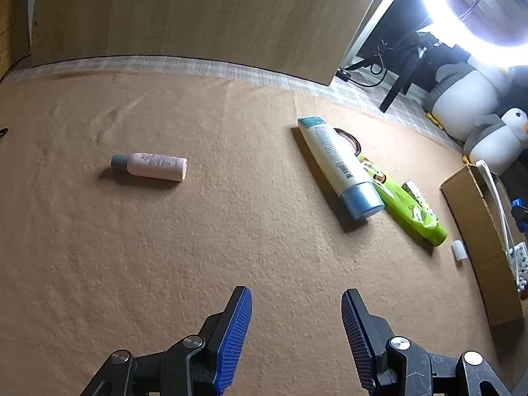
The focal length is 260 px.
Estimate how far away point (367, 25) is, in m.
0.36
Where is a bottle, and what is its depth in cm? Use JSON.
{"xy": [144, 165], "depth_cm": 18.6}
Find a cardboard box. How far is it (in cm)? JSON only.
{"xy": [468, 199], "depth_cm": 32.8}
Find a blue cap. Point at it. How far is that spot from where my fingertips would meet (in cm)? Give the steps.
Where the fingertips would meet: pixel (296, 292), depth ≈ 13.1 cm
Blue cap: pixel (362, 202), depth ≈ 25.1 cm
Ahead = object depth - fingertip depth = 25.1 - 13.1 = 12.0 cm
Right of the fingertips ≈ 6.7 cm
Down from the fingertips ≈ -5.8 cm
Straight-line distance = √(ahead² + right² + down²) = √(12.0² + 6.7² + (-5.8)²) = 14.9 cm
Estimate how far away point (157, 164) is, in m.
0.19
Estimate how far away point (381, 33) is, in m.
0.39
